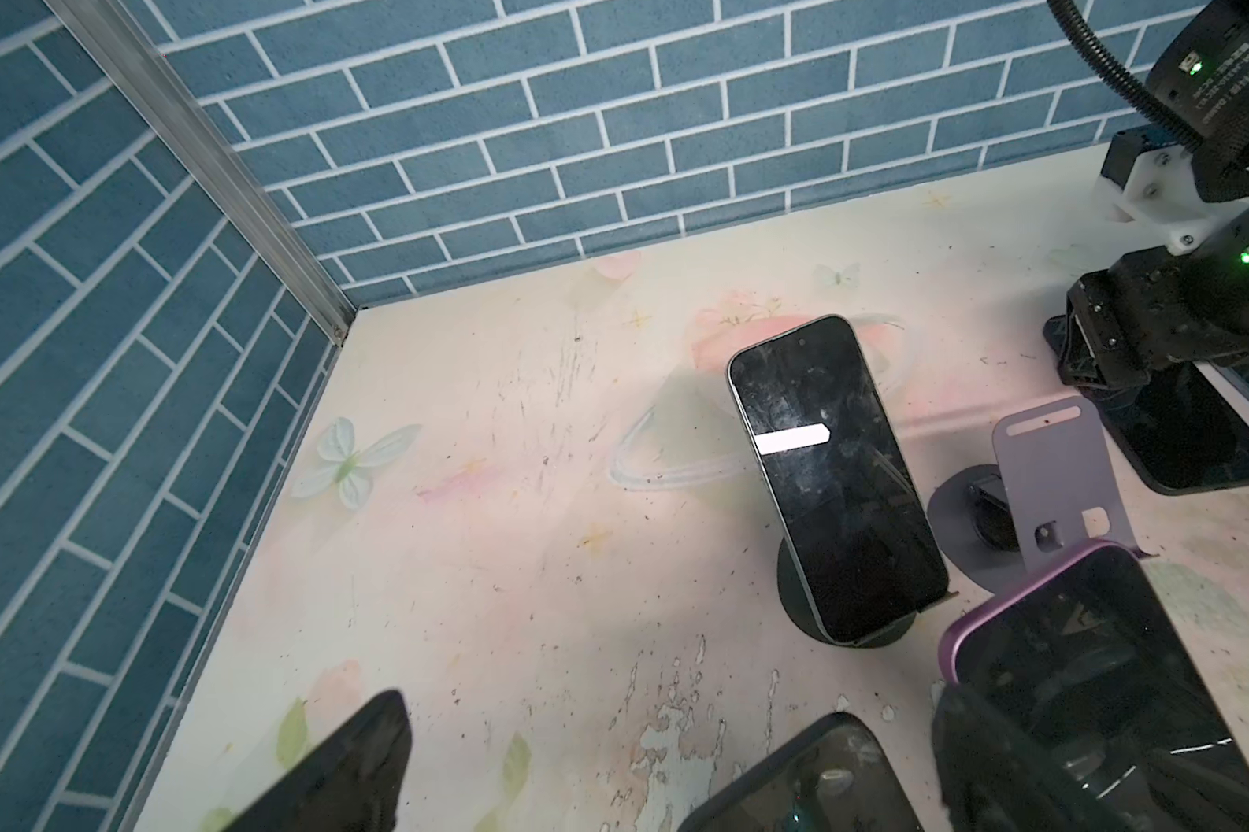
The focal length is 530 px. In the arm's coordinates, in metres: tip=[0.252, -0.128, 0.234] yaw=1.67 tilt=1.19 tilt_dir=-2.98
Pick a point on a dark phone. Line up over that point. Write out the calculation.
Dark phone: pixel (862, 548)
Where the gripper would land: (706, 792)
Offset right in the image ≈ 0.079 m
Offset up in the image ≈ 0.101 m
Image right, in the arm's axes = (cos(yaw), sin(yaw)) = (cos(1.67), sin(1.67)) = (-0.099, 0.995)
Image up, in the arm's axes = (-sin(yaw), cos(yaw)) = (-0.995, -0.099)
Move = offset right × image right + offset up × image up = 0.079 × (-0.099, 0.995) + 0.101 × (-0.995, -0.099) = (-0.108, 0.069) m
Target = tip + move = (0.252, -0.128) + (-0.108, 0.069) = (0.144, -0.059) m
Length of the move = √((-0.108)² + 0.069²) = 0.128 m
Lined up already (within 0.02 m)? 0.128 ≥ 0.02, so no
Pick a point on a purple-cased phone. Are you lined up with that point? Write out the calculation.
Purple-cased phone: pixel (994, 607)
Where the gripper would land: (706, 792)
Offset right in the image ≈ 0.094 m
Offset up in the image ≈ 0.040 m
Image right, in the arm's axes = (cos(yaw), sin(yaw)) = (cos(1.67), sin(1.67)) = (-0.099, 0.995)
Image up, in the arm's axes = (-sin(yaw), cos(yaw)) = (-0.995, -0.099)
Move = offset right × image right + offset up × image up = 0.094 × (-0.099, 0.995) + 0.040 × (-0.995, -0.099) = (-0.049, 0.090) m
Target = tip + move = (0.252, -0.128) + (-0.049, 0.090) = (0.203, -0.038) m
Length of the move = √((-0.049)² + 0.090²) = 0.102 m
Lined up (within 0.02 m)? 0.102 ≥ 0.02, so no
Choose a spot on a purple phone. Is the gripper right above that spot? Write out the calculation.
Purple phone: pixel (1067, 649)
Where the gripper would land: (706, 792)
Offset right in the image ≈ 0.116 m
Offset up in the image ≈ 0.030 m
Image right, in the arm's axes = (cos(yaw), sin(yaw)) = (cos(1.67), sin(1.67)) = (-0.099, 0.995)
Image up, in the arm's axes = (-sin(yaw), cos(yaw)) = (-0.995, -0.099)
Move = offset right × image right + offset up × image up = 0.116 × (-0.099, 0.995) + 0.030 × (-0.995, -0.099) = (-0.041, 0.112) m
Target = tip + move = (0.252, -0.128) + (-0.041, 0.112) = (0.211, -0.016) m
Length of the move = √((-0.041)² + 0.112²) = 0.119 m
Lined up (within 0.02 m)? 0.119 ≥ 0.02, so no
